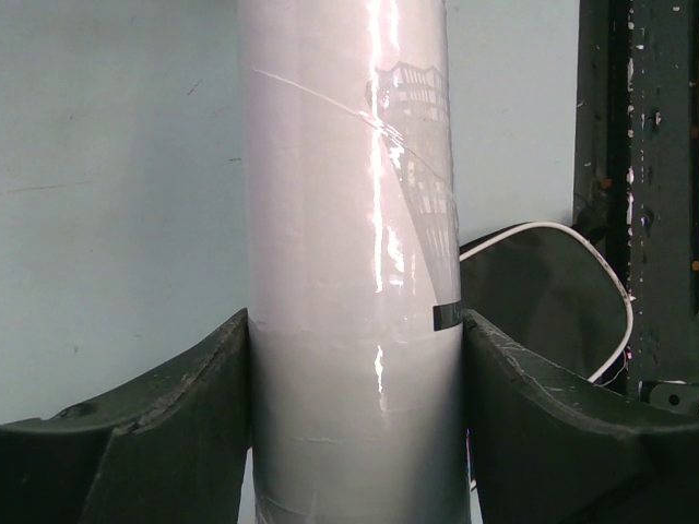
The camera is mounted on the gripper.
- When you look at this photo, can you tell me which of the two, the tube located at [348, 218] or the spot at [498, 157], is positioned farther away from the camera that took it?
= spot at [498, 157]
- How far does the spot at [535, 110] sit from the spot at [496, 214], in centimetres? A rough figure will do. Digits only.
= 8
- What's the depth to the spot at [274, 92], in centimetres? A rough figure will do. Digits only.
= 11
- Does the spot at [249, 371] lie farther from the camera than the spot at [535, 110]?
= nope
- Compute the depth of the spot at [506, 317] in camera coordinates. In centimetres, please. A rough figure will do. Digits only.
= 28
